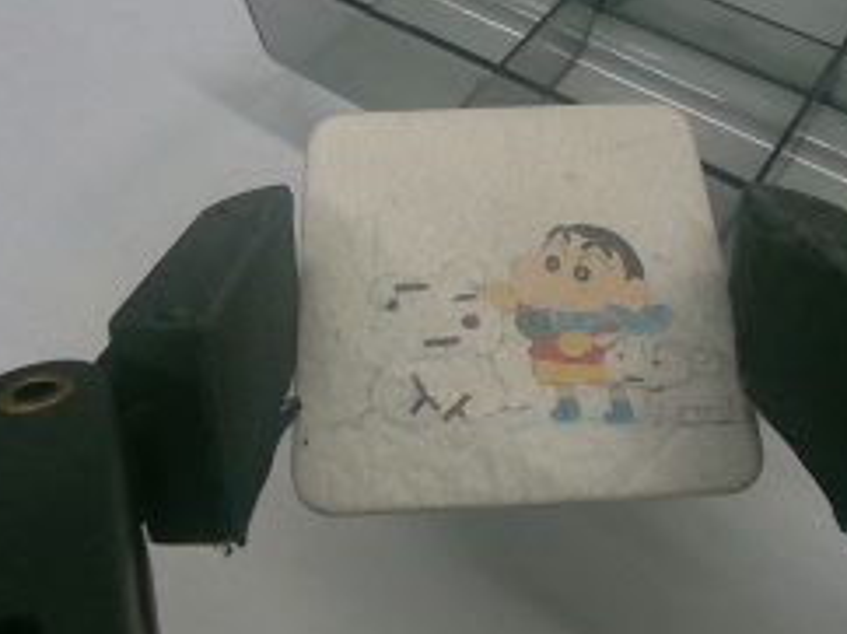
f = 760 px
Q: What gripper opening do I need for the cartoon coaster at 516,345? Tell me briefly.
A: 50 mm or so.
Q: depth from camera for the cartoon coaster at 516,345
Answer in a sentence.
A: That's 87 mm.
